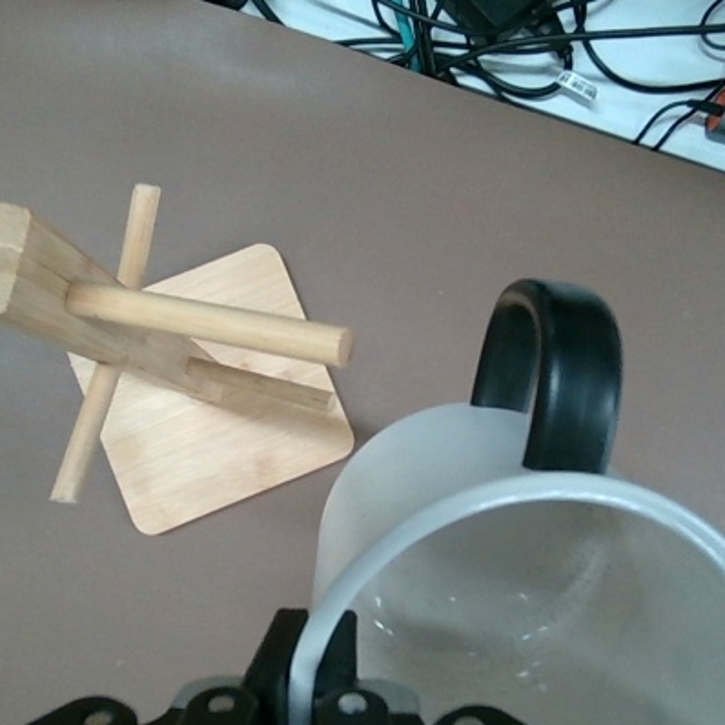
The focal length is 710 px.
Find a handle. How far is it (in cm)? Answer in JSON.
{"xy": [552, 354], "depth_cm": 12.4}
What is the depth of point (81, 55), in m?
0.500
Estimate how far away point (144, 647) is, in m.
0.480
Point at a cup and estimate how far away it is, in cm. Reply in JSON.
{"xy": [520, 582], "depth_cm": 19.8}
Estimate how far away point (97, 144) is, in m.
0.497
